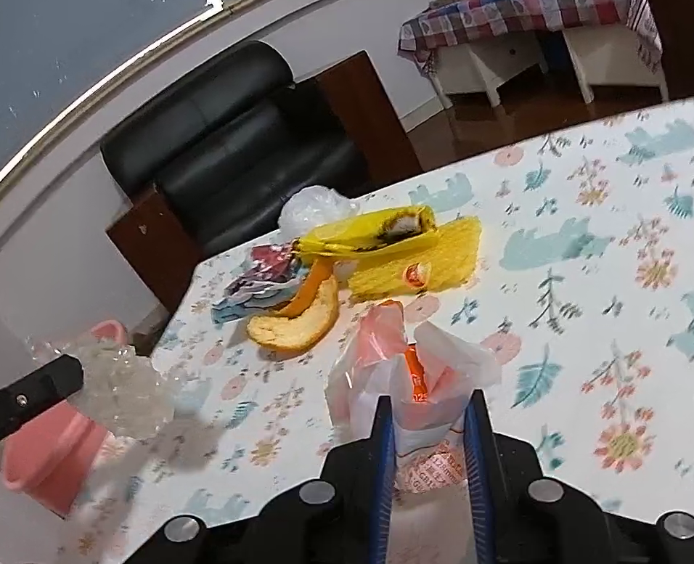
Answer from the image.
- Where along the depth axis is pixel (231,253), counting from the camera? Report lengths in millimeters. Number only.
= 463
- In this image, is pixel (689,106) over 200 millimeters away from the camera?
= yes
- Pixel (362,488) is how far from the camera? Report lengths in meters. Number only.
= 0.080
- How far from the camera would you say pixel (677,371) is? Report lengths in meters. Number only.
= 0.134
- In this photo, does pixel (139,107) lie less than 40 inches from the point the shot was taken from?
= no
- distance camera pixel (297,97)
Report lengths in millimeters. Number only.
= 1388
